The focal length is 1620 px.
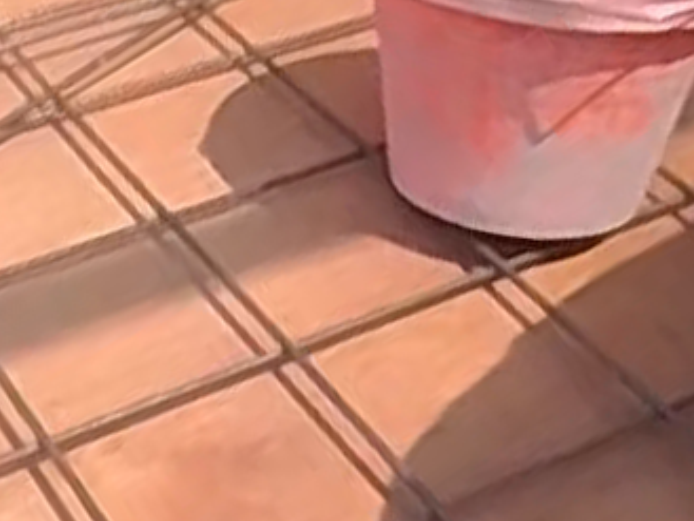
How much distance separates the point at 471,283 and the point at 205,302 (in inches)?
6.53

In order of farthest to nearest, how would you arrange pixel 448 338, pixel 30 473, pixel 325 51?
1. pixel 325 51
2. pixel 448 338
3. pixel 30 473

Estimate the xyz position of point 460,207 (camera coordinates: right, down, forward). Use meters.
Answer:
(0.071, -0.033, 1.011)

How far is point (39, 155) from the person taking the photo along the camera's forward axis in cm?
110.8

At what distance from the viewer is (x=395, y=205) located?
3.521 ft

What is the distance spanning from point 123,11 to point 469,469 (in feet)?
1.836

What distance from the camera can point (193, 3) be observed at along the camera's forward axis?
1.300 meters

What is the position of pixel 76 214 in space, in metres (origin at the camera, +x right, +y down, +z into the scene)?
(-0.177, -0.030, 1.058)

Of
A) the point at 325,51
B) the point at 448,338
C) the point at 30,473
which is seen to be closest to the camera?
the point at 30,473

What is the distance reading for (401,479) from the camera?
2.878ft

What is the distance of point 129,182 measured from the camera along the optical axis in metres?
1.090

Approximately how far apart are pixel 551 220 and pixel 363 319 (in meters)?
0.136

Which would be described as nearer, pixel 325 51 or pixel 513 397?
pixel 513 397

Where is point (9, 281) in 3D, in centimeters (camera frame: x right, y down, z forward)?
(-21.2, 1.3, 101.3)

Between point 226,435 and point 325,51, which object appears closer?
point 226,435

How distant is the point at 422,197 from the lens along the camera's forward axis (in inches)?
39.72

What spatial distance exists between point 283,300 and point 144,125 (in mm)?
224

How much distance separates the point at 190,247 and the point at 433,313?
165 mm

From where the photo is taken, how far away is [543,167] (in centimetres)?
98.2

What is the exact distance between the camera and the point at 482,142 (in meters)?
0.975

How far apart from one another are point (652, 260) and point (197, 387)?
0.323 metres

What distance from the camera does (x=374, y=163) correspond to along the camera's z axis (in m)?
1.104

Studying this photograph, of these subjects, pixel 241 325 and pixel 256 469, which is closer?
pixel 256 469
